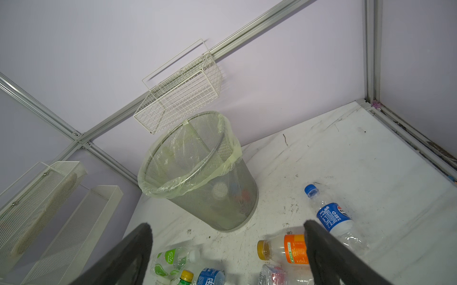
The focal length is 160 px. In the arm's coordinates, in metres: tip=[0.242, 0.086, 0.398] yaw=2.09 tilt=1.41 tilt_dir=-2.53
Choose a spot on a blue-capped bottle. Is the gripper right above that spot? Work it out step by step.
Blue-capped bottle: pixel (334, 218)
Spot straight below the gripper: below the image
Error right in the image ≈ 0.077 m
Error up in the image ≈ 0.129 m
Image right, in the arm's axes = (cos(yaw), sin(yaw)) = (cos(2.09), sin(2.09)) = (-0.496, 0.868)
Image up, in the arm's axes = (-sin(yaw), cos(yaw)) = (-0.868, -0.496)
Move = error right × image right + error up × image up = 0.077 × (-0.496, 0.868) + 0.129 × (-0.868, -0.496) = (-0.150, 0.003) m
Goal = tip + move = (0.242, 0.086) + (-0.150, 0.003) = (0.092, 0.089) m
Length of the move = √((-0.150)² + 0.003²) = 0.150 m
Lined up (within 0.02 m)? 0.150 ≥ 0.02, so no
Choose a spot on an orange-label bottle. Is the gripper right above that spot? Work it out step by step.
Orange-label bottle: pixel (294, 240)
Spot straight below the gripper: below the image
Error right in the image ≈ -0.017 m
Error up in the image ≈ 0.105 m
Image right, in the arm's axes = (cos(yaw), sin(yaw)) = (cos(2.09), sin(2.09)) = (-0.496, 0.868)
Image up, in the arm's axes = (-sin(yaw), cos(yaw)) = (-0.868, -0.496)
Move = error right × image right + error up × image up = -0.017 × (-0.496, 0.868) + 0.105 × (-0.868, -0.496) = (-0.083, -0.067) m
Goal = tip + move = (0.242, 0.086) + (-0.083, -0.067) = (0.159, 0.019) m
Length of the move = √((-0.083)² + (-0.067)²) = 0.107 m
Lined up (within 0.02 m)? 0.107 ≥ 0.02, so no
